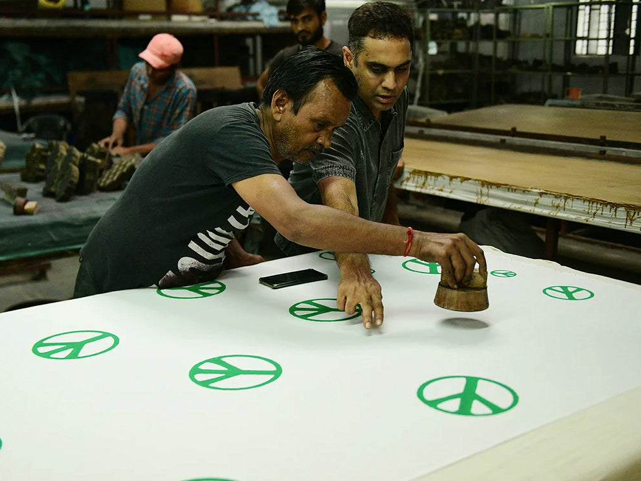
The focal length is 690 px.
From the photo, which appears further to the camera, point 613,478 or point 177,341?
point 177,341

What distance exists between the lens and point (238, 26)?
18.8 ft

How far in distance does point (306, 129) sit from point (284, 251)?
2.23 feet

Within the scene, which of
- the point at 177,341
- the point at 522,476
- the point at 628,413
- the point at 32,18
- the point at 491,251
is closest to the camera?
the point at 522,476

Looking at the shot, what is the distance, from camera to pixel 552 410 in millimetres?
1048

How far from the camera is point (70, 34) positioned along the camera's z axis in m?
5.08

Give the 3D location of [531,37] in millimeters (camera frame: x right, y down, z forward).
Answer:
(917, -884, 3005)

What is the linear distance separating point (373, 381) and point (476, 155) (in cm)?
211

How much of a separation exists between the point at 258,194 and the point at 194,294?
335 millimetres

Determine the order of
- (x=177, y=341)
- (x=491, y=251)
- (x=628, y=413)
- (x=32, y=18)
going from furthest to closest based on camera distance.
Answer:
(x=32, y=18) > (x=491, y=251) > (x=177, y=341) > (x=628, y=413)

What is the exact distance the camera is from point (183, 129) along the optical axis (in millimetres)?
1593

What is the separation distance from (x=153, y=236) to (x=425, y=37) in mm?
3099

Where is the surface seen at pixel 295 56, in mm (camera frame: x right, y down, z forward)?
(-57, -409, 1532)

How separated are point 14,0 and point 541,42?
3.89m

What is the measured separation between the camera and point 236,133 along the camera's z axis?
147cm

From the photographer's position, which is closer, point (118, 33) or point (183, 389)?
point (183, 389)

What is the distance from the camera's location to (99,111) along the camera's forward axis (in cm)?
490

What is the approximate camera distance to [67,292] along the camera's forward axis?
308 centimetres

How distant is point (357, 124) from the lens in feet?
6.05

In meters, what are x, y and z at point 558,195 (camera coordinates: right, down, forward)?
(0.79, -0.15, 2.28)

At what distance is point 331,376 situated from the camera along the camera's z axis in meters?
1.16

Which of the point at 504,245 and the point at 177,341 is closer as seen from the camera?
the point at 177,341

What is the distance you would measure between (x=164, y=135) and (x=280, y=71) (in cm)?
243
